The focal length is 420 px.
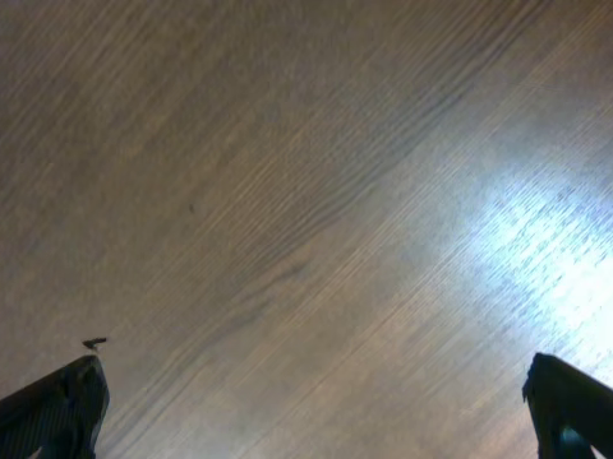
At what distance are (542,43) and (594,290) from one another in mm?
185

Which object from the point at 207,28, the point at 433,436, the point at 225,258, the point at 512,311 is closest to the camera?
the point at 207,28

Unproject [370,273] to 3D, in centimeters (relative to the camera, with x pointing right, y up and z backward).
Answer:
(4.6, -3.1, -29.7)

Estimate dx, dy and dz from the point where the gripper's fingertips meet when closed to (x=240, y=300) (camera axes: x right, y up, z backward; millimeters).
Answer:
(-46, -16, -200)

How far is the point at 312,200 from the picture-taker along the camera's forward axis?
28.2 cm

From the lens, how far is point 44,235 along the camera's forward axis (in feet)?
0.900

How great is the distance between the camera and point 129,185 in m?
0.271

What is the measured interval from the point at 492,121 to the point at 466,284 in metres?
0.117

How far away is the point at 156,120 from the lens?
0.263m

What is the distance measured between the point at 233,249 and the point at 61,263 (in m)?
0.116

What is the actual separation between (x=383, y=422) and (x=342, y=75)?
26.2cm

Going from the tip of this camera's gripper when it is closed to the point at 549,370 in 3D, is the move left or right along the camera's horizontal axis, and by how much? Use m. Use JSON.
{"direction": "right", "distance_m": 0.050}

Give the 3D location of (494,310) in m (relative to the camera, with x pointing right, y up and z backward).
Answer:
(0.142, -0.061, -0.310)

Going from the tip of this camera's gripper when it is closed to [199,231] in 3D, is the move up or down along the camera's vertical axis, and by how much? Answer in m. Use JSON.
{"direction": "up", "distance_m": 0.033}

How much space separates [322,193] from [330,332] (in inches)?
4.07

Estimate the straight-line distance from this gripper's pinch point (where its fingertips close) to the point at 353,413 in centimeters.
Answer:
25.5

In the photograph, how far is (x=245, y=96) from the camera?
26.3 cm

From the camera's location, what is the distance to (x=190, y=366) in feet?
0.997

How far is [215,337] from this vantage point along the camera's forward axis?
0.983 ft

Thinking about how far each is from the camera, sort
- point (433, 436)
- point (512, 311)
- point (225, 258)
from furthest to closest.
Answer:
point (433, 436) > point (512, 311) > point (225, 258)

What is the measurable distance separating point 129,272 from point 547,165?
11.77 inches

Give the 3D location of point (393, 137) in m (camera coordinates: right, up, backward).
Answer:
(0.058, 0.062, -0.275)

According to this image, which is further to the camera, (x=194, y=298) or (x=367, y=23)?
(x=194, y=298)

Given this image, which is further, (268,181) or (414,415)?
(414,415)

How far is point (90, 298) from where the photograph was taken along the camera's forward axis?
287mm

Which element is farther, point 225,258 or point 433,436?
point 433,436

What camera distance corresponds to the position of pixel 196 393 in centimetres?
31.0
